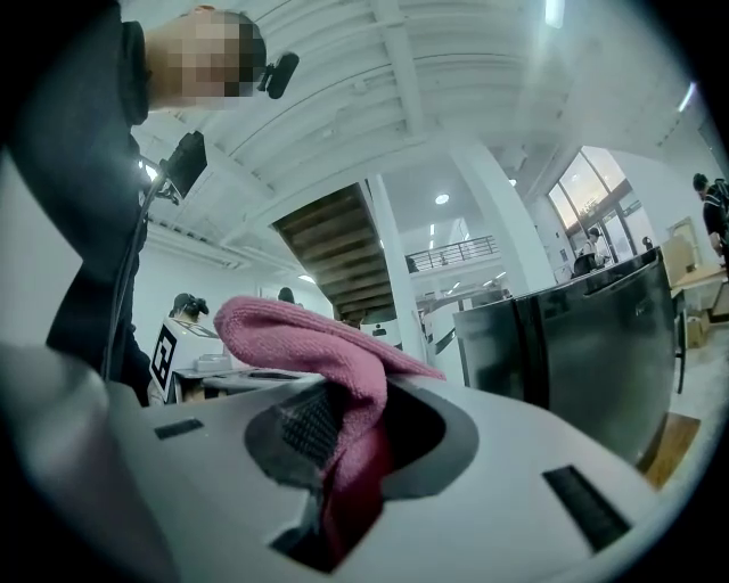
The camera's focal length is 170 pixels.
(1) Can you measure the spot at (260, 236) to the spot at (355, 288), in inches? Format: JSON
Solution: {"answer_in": 69.0}
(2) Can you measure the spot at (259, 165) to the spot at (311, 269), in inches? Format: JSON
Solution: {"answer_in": 66.6}
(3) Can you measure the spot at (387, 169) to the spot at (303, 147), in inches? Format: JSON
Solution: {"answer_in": 35.0}
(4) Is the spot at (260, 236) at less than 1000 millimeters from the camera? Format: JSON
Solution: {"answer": false}
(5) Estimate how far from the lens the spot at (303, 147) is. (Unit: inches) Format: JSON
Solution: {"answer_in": 54.8}
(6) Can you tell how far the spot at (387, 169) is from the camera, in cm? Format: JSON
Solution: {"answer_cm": 155.6}
